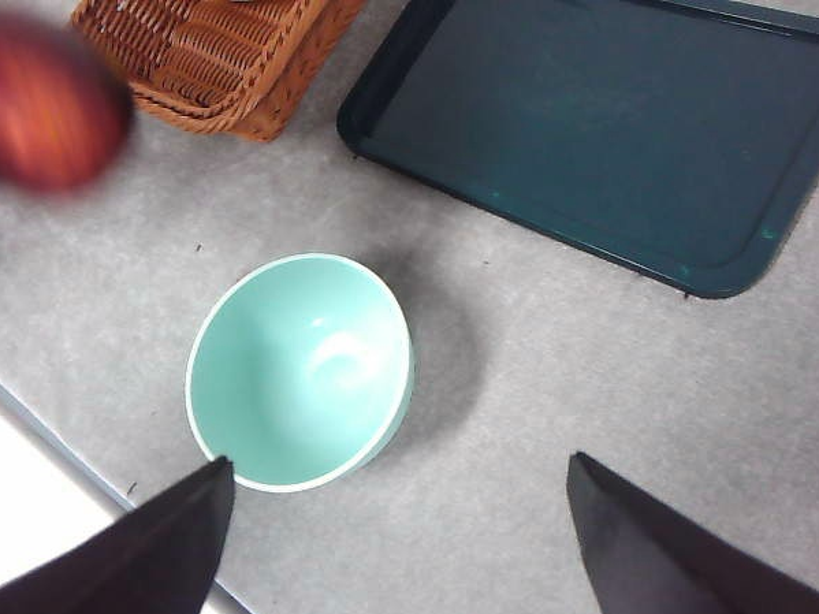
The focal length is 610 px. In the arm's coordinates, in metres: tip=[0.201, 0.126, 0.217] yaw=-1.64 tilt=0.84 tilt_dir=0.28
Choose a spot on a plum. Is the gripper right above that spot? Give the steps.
Plum: at (28, 103)
Going straight down, the gripper lands at: (544, 543)
Error right in the image ≈ -0.097 m
Error up in the image ≈ 0.098 m
Image right, in the arm's axes = (cos(yaw), sin(yaw)) = (cos(-1.64), sin(-1.64)) = (-0.069, -0.998)
Image up, in the arm's axes = (-sin(yaw), cos(yaw)) = (0.998, -0.069)
Move = error right × image right + error up × image up = -0.097 × (-0.069, -0.998) + 0.098 × (0.998, -0.069) = (0.104, 0.090) m
New position = tip + move = (0.201, 0.126) + (0.104, 0.090) = (0.305, 0.216) m
Length of the move = √(0.104² + 0.090²) = 0.138 m
Lined up (within 0.02 m)? 0.138 ≥ 0.02, so no
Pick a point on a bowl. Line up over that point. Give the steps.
Bowl: at (301, 371)
Going straight down, the gripper lands at: (544, 543)
Error right in the image ≈ -0.120 m
Error up in the image ≈ 0.089 m
Image right, in the arm's axes = (cos(yaw), sin(yaw)) = (cos(-1.64), sin(-1.64)) = (-0.069, -0.998)
Image up, in the arm's axes = (-sin(yaw), cos(yaw)) = (0.998, -0.069)
Move = error right × image right + error up × image up = -0.120 × (-0.069, -0.998) + 0.089 × (0.998, -0.069) = (0.097, 0.114) m
New position = tip + move = (0.201, 0.126) + (0.097, 0.114) = (0.298, 0.240) m
Length of the move = √(0.097² + 0.114²) = 0.150 m
Lined up to begin with (within 0.02 m)? 0.150 ≥ 0.02, so no
